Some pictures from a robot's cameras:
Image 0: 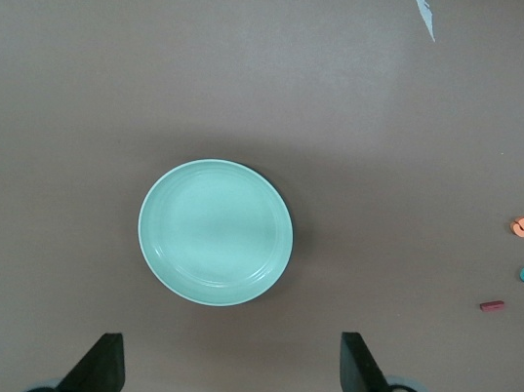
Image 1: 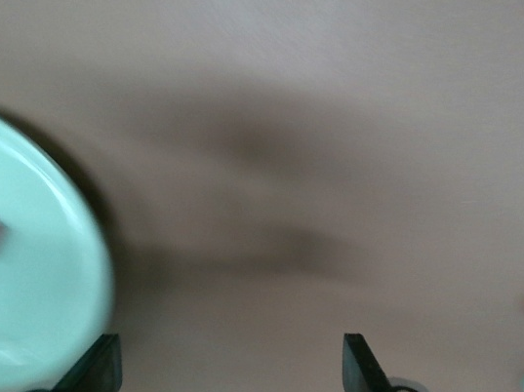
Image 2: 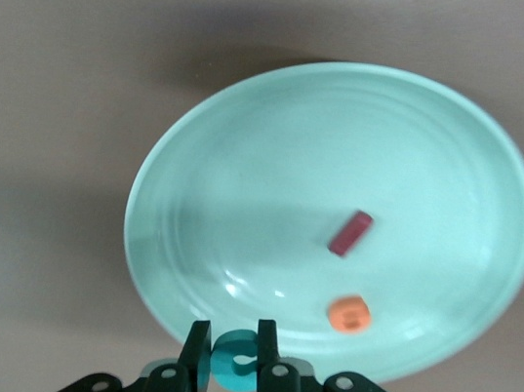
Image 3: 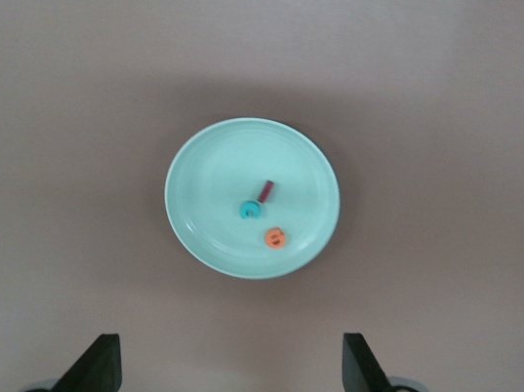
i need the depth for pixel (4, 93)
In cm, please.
The depth is 41.8 centimeters.
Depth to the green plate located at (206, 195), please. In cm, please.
44.3 centimeters, roughly.
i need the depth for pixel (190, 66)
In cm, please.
Roughly 39.6 centimeters.
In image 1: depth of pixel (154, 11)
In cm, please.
It's roughly 19.7 centimeters from the lens.
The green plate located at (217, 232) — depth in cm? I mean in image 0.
The depth is 49.4 centimeters.
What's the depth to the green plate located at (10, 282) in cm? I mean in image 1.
Close to 24.2 centimeters.
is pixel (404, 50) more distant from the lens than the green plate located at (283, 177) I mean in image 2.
No
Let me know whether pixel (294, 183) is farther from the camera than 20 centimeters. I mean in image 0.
Yes
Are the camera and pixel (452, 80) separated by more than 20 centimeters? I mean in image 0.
Yes
